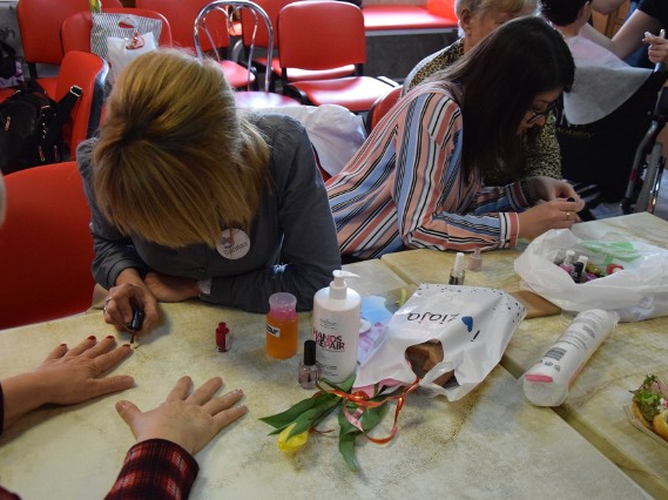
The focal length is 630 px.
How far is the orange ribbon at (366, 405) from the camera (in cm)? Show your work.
Opposite edges: (319, 390), (419, 382)
Real size ~ 15.9 cm
Apparent size = sqrt((419 - 319)**2 + (390 - 382)**2) = 100 px
Depth = focal length * real size / apparent size = 630 * 15.9 / 100 = 100.2 cm
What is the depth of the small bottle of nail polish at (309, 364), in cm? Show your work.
Opposite edges: (312, 339), (306, 389)
Real size ~ 8.3 cm
Apparent size = sqrt((312 - 306)**2 + (389 - 339)**2) = 50 px
Depth = focal length * real size / apparent size = 630 * 8.3 / 50 = 104.6 cm
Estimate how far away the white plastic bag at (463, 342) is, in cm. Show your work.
Opposite edges: (354, 390), (524, 307)
Real size ~ 32.6 cm
Apparent size = sqrt((524 - 354)**2 + (390 - 307)**2) = 189 px
Depth = focal length * real size / apparent size = 630 * 32.6 / 189 = 108.7 cm
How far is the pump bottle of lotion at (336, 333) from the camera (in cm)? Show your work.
Opposite edges: (337, 269), (334, 383)
Real size ~ 18.3 cm
Apparent size = sqrt((337 - 334)**2 + (383 - 269)**2) = 114 px
Depth = focal length * real size / apparent size = 630 * 18.3 / 114 = 101.1 cm
